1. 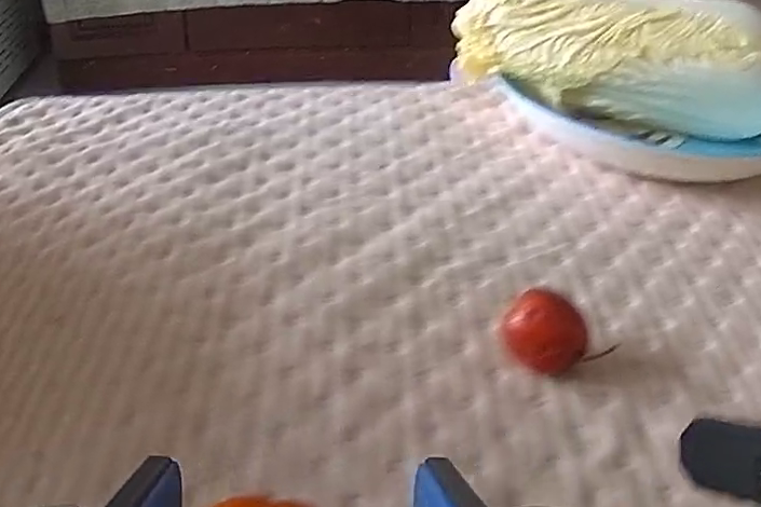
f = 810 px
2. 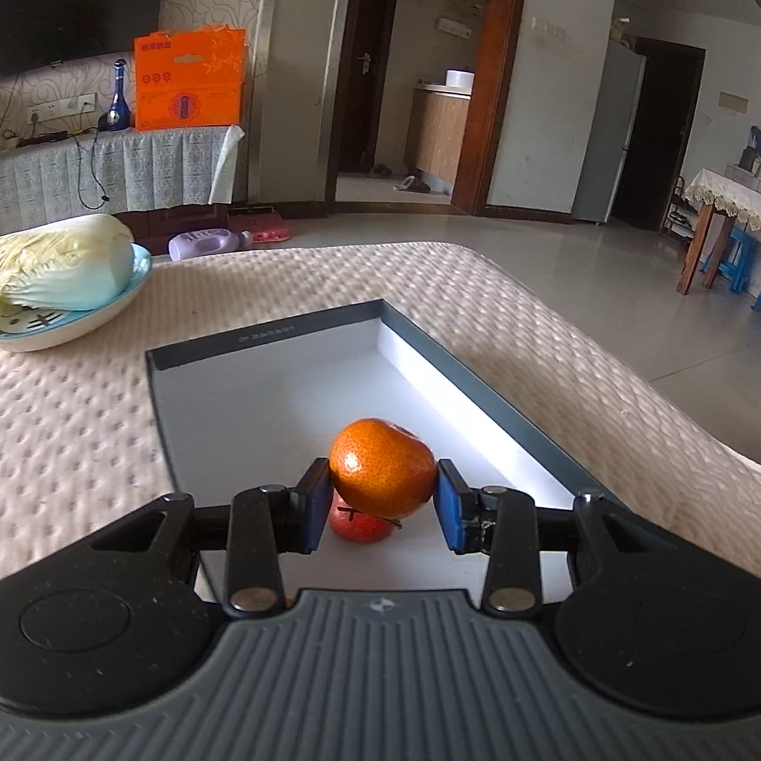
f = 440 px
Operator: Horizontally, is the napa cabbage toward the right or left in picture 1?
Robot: Right.
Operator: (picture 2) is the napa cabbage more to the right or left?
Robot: Left.
